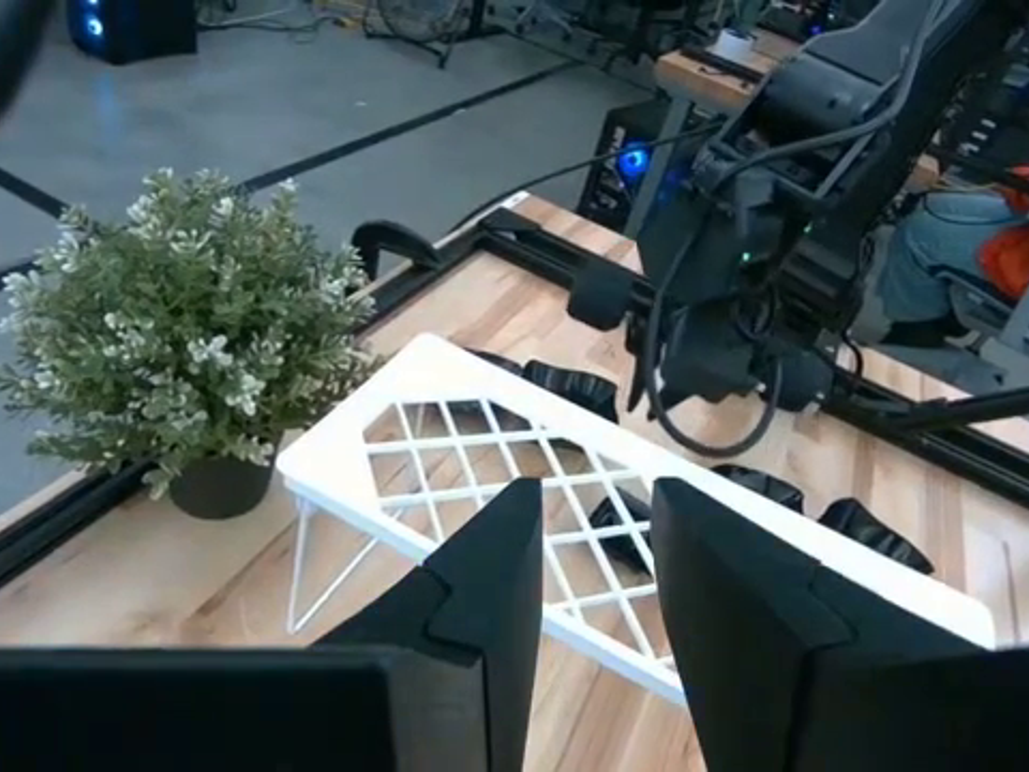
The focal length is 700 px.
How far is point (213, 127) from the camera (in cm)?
276.2
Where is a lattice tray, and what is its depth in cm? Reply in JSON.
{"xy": [431, 414], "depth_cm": 40.6}
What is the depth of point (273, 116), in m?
2.960
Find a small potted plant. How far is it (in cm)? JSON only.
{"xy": [183, 320], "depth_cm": 34.2}
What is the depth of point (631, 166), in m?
2.449
